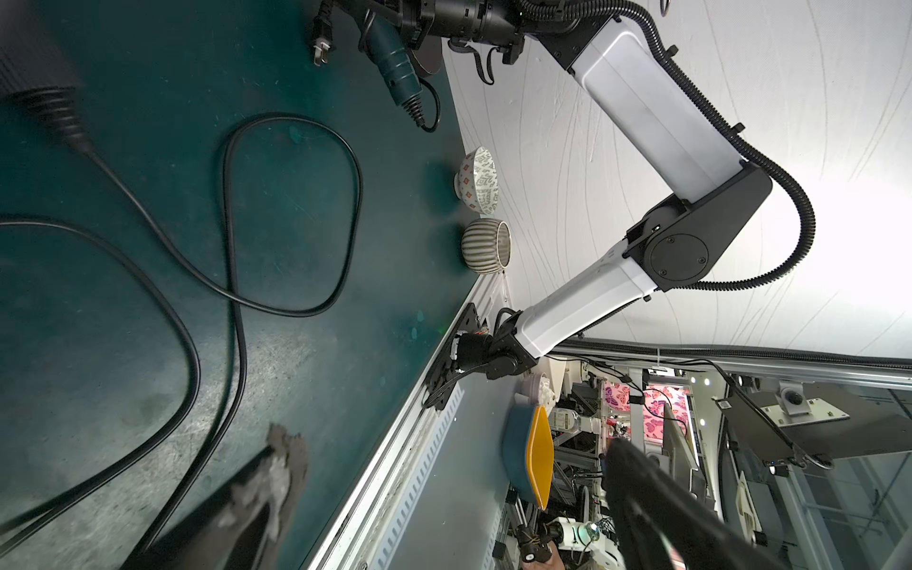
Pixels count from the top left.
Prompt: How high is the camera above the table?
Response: 10.9 in

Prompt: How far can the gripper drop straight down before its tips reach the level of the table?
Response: 9.1 in

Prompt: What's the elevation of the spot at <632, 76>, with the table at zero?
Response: 11.3 in

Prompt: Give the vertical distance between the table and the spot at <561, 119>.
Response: 6.9 in

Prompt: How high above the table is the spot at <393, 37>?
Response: 3.6 in

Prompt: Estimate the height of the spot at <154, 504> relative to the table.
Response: 0.0 in

